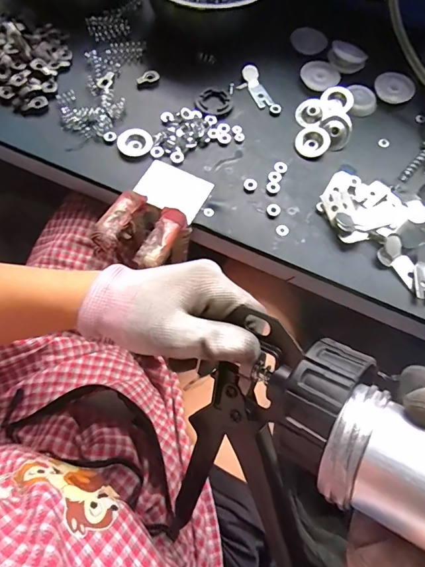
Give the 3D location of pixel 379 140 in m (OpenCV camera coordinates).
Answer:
(0.204, -0.175, 0.450)

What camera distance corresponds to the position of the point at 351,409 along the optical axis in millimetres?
169

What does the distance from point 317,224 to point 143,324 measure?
0.251 meters

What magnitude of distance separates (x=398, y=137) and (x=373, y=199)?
113mm

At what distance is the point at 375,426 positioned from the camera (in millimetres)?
164

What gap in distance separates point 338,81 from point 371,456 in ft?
1.520

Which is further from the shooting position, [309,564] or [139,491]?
[139,491]

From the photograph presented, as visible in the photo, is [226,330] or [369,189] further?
[369,189]

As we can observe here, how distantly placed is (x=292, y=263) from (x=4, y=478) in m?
0.309

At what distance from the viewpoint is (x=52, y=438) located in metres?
0.328

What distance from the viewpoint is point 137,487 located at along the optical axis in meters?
0.323

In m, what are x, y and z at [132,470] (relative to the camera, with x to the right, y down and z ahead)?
(-0.072, 0.167, 0.331)

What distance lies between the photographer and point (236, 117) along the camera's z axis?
0.452m

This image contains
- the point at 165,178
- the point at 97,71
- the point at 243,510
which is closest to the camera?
the point at 243,510

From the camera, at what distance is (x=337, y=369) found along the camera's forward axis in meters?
0.182

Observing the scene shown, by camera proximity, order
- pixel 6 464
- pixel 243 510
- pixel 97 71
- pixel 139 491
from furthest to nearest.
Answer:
pixel 97 71, pixel 243 510, pixel 139 491, pixel 6 464

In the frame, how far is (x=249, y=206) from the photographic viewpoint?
0.407m

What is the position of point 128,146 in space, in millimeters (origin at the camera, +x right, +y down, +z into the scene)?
(-95, -156, 421)

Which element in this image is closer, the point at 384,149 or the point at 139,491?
the point at 139,491

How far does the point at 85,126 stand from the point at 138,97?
3.00 inches

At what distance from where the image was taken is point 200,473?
28.2 centimetres

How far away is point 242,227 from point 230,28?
0.266m

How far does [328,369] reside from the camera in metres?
0.183
